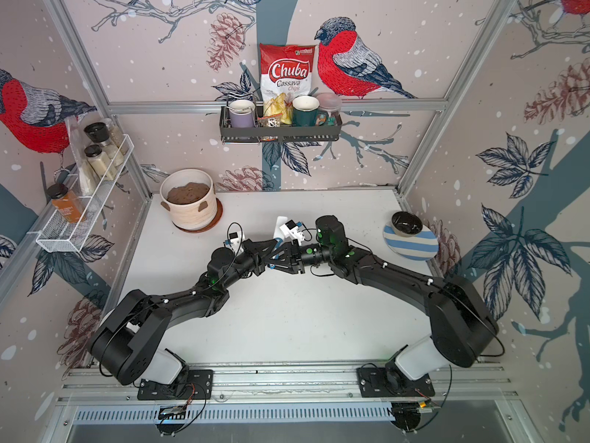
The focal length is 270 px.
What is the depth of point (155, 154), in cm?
112.6
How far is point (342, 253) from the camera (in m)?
0.672
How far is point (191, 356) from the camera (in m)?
0.813
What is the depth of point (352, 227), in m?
1.100
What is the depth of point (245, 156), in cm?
117.2
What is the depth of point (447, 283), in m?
0.481
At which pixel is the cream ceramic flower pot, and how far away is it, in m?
(188, 196), 1.068 m
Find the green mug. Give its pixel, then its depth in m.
(305, 108), 0.810 m
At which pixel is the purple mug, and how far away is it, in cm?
(242, 112), 81.8 cm
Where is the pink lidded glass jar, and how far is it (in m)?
(330, 102), 0.862 m
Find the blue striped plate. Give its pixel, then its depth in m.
(424, 245), 1.037 m
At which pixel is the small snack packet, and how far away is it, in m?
(269, 121), 0.860 m
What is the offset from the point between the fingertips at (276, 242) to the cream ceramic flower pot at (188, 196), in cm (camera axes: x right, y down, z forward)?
-33.4, -15.4, 26.1
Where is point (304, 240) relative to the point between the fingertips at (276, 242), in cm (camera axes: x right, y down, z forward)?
7.7, -1.0, -4.4
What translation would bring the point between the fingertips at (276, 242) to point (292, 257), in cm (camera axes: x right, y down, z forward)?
3.6, 2.9, -10.1
